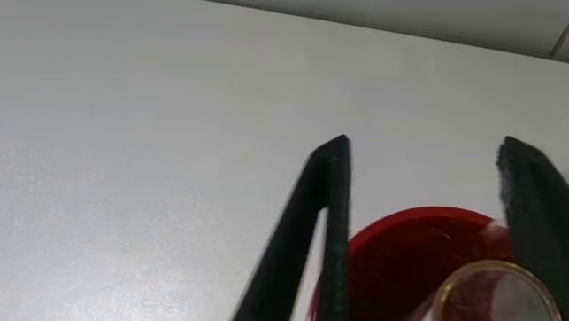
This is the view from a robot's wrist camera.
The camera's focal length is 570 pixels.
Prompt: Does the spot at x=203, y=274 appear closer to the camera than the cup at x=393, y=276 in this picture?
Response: No.

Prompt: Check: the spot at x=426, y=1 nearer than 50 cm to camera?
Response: Yes.

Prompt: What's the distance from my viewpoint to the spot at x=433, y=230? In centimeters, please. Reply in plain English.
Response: Looking through the camera, the spot at x=433, y=230 is about 18.2 cm away.

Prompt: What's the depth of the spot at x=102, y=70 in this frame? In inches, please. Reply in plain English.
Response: Looking through the camera, the spot at x=102, y=70 is about 12.7 in away.

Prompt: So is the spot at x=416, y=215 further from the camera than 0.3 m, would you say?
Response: No.

